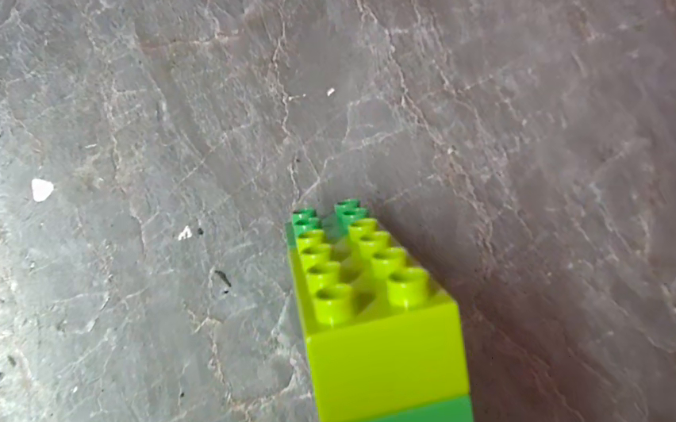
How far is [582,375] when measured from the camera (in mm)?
214

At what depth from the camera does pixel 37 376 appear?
0.645ft

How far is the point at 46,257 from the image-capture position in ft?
0.665

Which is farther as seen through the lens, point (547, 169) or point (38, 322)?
point (547, 169)

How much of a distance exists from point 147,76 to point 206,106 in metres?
0.027

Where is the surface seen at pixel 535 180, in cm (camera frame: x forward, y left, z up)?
(22.4, -8.0, 1.2)

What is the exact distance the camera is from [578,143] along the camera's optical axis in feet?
0.747

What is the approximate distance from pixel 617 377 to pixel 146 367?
180mm

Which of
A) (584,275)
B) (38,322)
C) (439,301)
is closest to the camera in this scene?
(439,301)

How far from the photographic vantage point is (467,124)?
0.738 feet

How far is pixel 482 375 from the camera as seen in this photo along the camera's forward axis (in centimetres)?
21.1

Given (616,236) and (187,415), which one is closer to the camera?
(187,415)

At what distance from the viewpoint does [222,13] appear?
223mm

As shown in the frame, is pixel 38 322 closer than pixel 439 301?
No

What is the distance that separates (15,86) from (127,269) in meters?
0.085

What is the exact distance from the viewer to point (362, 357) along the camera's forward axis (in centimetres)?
11.0

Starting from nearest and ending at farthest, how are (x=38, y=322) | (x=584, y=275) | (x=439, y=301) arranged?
(x=439, y=301), (x=38, y=322), (x=584, y=275)

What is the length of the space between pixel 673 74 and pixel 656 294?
0.089 meters

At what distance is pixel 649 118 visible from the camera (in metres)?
0.232

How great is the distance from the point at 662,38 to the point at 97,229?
250 millimetres

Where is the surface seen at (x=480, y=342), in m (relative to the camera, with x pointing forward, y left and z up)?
(0.213, -0.054, -0.047)

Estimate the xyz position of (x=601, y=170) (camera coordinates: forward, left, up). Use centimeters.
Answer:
(22.7, -10.8, 1.6)

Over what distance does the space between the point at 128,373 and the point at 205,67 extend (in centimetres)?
11.7
